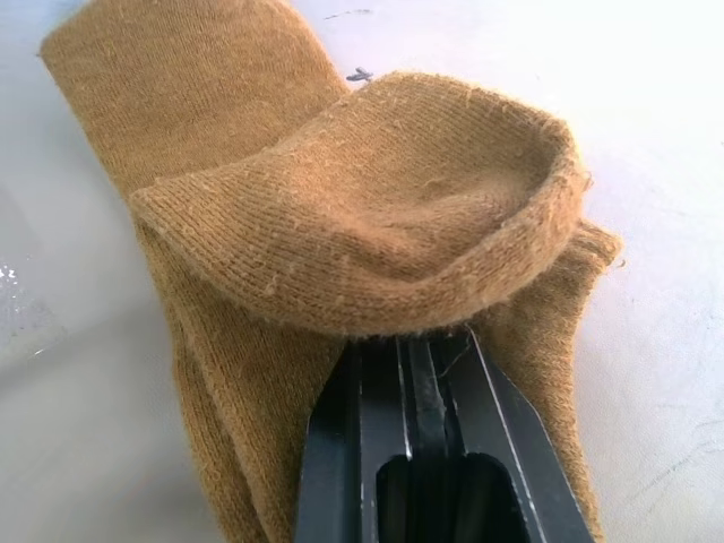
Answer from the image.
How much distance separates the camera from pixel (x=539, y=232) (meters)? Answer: 0.065 meters
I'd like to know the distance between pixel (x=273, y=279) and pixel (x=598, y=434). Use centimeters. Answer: 7.6 centimeters
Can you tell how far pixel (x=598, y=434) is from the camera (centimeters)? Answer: 9.3 centimeters
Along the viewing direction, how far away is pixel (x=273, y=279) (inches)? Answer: 2.7 inches
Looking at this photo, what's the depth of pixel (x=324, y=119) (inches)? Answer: 4.1 inches
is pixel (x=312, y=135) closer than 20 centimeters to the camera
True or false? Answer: True
